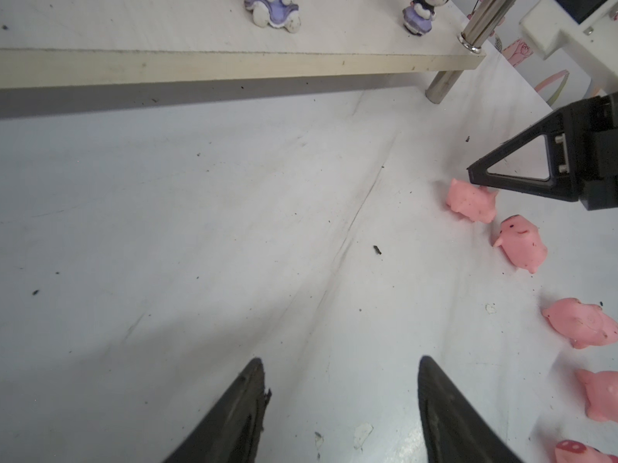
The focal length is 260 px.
Input: Would choosing the corner figurine at pixel (280, 18) be an error if the request was for whichever of the corner figurine at pixel (280, 18) and the glossy plastic figurine at pixel (613, 388) is further right in the image?
Output: yes
Input: To make space for a caption beside the corner figurine at pixel (280, 18), away from the glossy plastic figurine at pixel (613, 388), should the image be padded on the left or right edge?
Output: left
